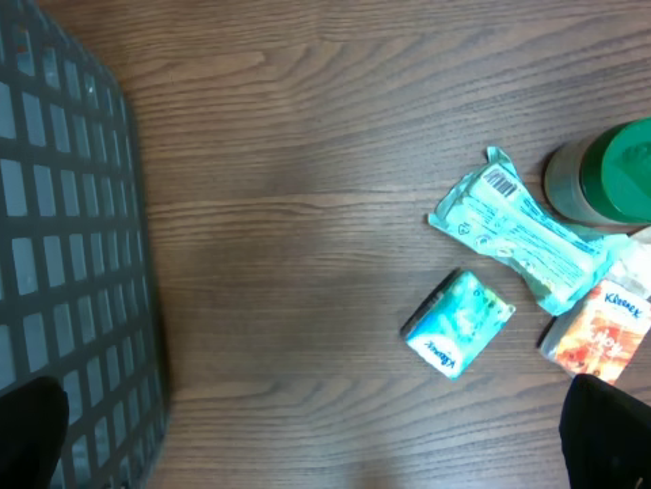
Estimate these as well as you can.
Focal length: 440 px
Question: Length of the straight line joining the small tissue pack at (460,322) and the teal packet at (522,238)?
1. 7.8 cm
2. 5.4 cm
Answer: 1. 7.8 cm

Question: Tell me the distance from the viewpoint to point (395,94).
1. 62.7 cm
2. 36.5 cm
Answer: 2. 36.5 cm

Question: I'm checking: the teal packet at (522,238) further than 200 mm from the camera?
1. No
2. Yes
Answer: 2. Yes

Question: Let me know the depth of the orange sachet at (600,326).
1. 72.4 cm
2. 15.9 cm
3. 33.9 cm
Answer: 3. 33.9 cm

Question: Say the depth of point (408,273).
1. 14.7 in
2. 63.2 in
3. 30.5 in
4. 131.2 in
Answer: 1. 14.7 in

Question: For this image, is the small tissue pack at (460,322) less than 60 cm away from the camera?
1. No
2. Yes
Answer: 2. Yes

